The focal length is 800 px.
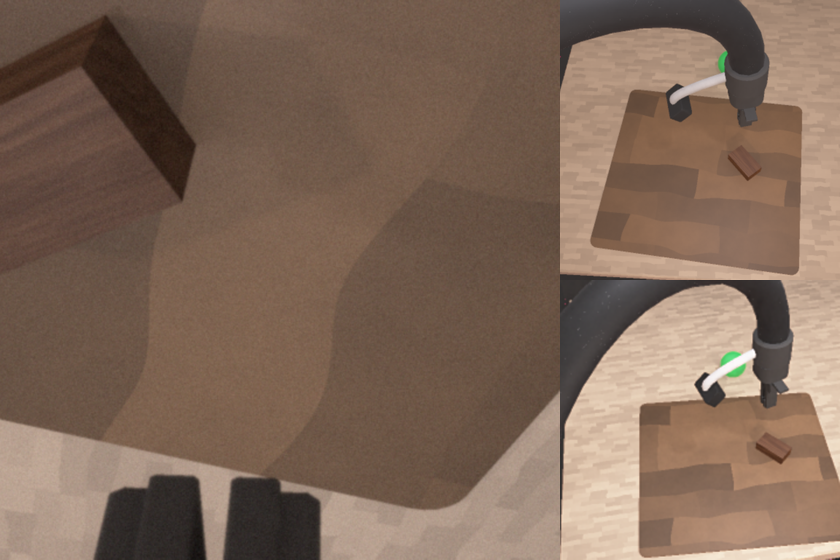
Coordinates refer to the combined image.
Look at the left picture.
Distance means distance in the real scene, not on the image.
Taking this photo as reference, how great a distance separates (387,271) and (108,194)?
2.79 inches

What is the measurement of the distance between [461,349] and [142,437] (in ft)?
0.331

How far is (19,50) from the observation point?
15.9 centimetres

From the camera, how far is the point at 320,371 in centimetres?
22.0

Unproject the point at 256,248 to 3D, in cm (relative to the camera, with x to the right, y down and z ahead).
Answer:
(-0.5, -0.8, 19.0)

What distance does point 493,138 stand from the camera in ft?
0.543

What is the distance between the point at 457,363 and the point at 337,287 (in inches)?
1.69

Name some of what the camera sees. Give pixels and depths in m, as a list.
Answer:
- block (28, 159): 0.152 m

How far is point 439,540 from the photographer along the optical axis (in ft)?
0.925

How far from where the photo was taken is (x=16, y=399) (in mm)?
236

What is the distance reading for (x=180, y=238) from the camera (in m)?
0.190

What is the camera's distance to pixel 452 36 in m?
0.151

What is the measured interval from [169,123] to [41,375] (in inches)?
3.87

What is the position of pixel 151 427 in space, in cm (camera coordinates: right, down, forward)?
(-3.9, 4.4, 24.2)

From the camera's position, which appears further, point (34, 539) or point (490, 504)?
point (34, 539)

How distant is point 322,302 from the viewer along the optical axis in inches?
7.93

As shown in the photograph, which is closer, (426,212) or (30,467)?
(426,212)
